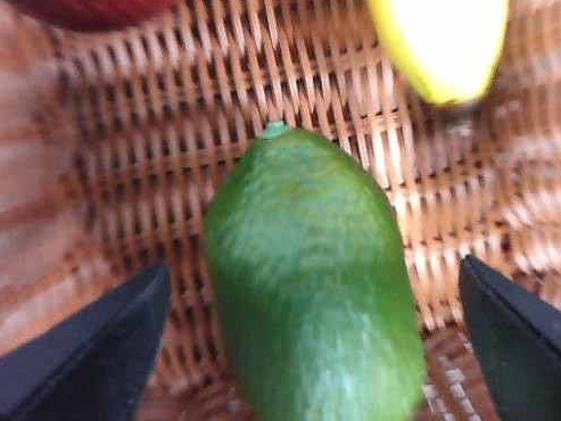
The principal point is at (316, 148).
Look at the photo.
Give the avocado's location relative to the fingertip point as (x, y, z) in inches; axes follow the camera with x forward, y left, z up.
(-0.2, 0.1, -0.1)

